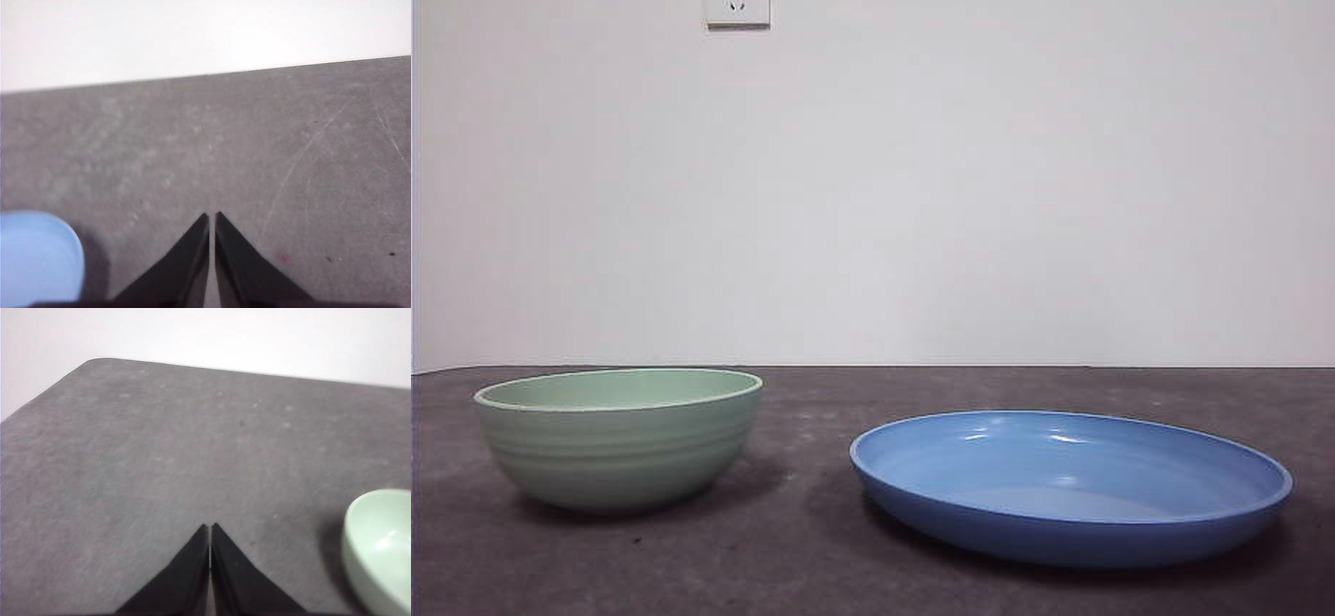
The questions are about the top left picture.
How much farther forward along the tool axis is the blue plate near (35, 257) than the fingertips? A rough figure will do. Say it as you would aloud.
One hundred twenty-two millimetres.
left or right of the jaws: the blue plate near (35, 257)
Left.
